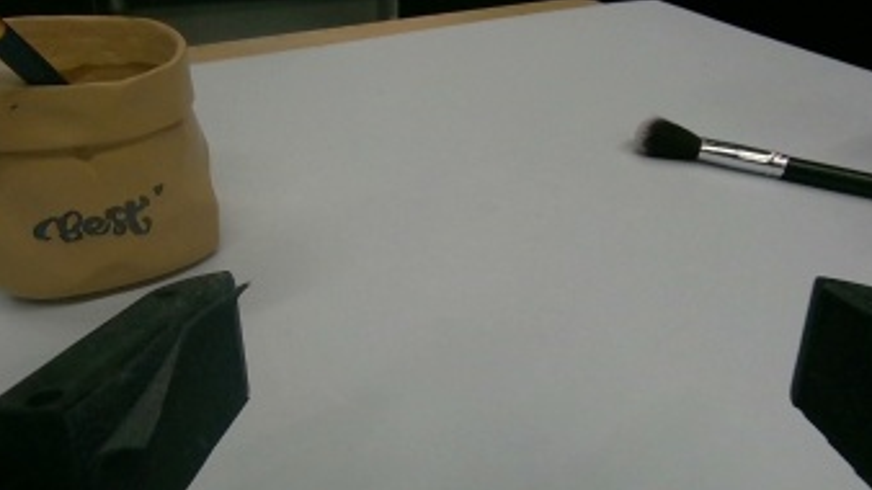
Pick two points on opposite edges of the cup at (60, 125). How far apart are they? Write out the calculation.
True span ~ 9.9 cm
Edge pixels: (37, 15), (96, 293)
Apparent span = sqrt((96 - 37)**2 + (293 - 15)**2) = 284 px
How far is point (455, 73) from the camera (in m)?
0.40
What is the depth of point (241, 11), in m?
1.56
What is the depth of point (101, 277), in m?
0.20
